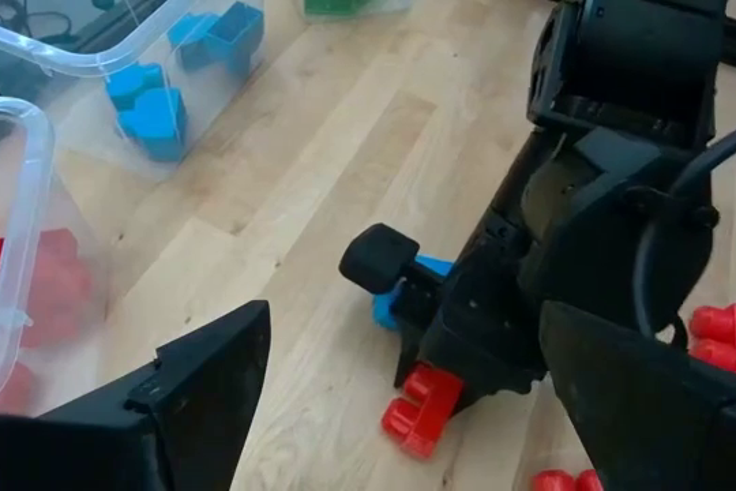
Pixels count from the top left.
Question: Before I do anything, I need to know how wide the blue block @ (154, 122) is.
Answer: Approximately 5.6cm.

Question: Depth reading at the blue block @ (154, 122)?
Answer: Approximately 37.9cm.

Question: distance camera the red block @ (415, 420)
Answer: Approximately 30.5cm.

